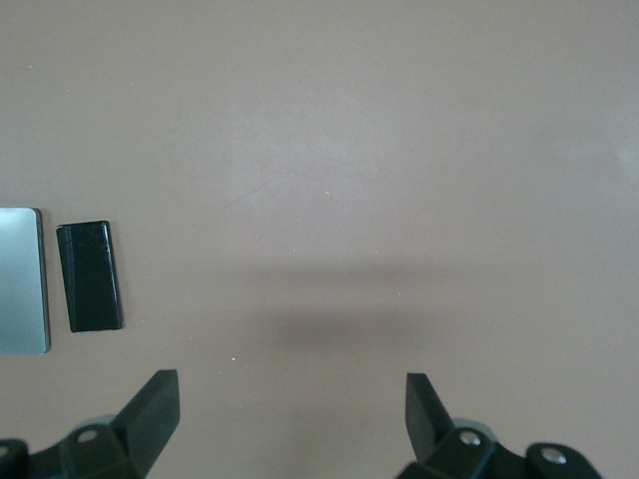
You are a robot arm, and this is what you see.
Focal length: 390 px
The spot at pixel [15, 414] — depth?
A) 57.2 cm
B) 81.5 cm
A) 57.2 cm

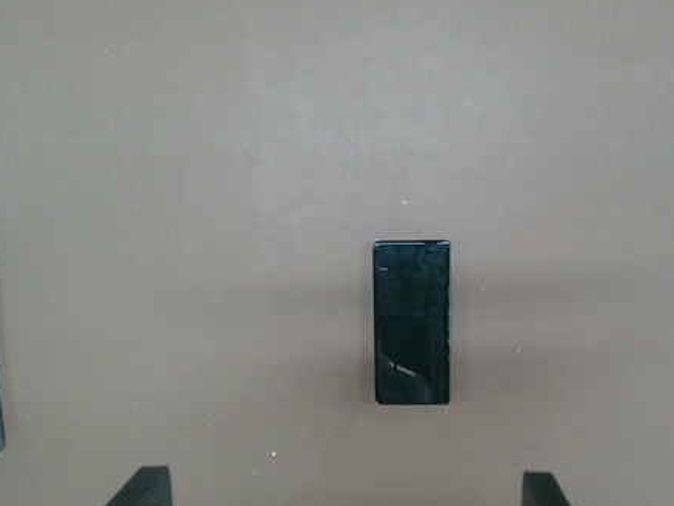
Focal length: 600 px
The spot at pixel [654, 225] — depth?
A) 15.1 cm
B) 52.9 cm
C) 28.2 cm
B) 52.9 cm

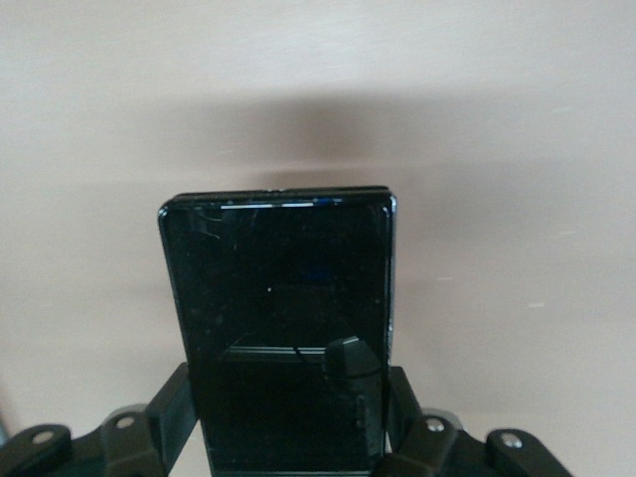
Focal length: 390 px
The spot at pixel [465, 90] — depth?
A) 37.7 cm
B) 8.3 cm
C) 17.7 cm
C) 17.7 cm

